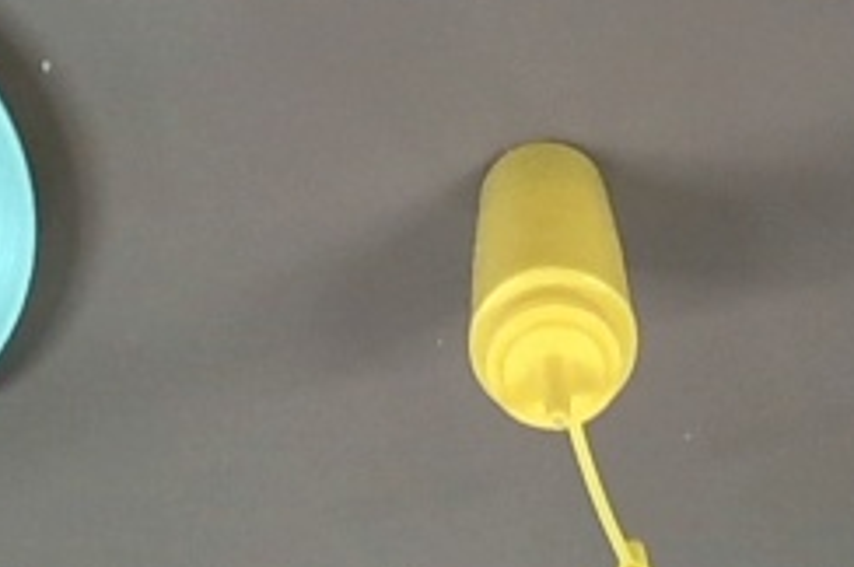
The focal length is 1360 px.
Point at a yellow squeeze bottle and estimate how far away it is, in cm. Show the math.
Position in the image: (551, 327)
Edge pixels: (478, 373), (632, 364)
Span in the image = √((632 - 478)² + (373 - 364)²) = 154 px
Physical span ≈ 4.3 cm
Depth = focal length × physical span / span in the image = 1360 × 4.3 / 154 = 38.0 cm
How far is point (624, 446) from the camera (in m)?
0.543
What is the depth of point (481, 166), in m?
0.510
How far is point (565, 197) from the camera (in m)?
0.447
